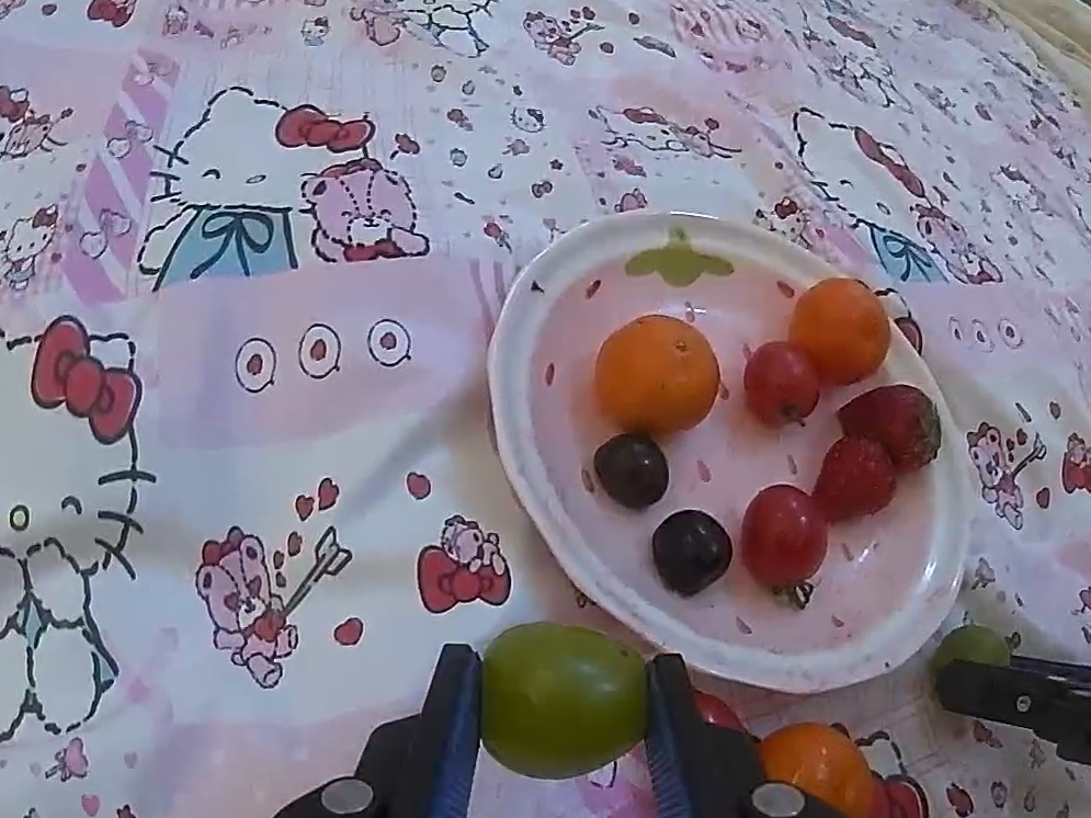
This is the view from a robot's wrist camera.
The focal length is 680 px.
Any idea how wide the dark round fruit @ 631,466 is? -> Looks like 2.3 centimeters.
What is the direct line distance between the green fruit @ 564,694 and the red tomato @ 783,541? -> I get 12.6 centimeters.
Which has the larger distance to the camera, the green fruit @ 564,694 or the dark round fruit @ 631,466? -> The dark round fruit is further.
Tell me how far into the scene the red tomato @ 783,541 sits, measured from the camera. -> About 21.4 centimeters.
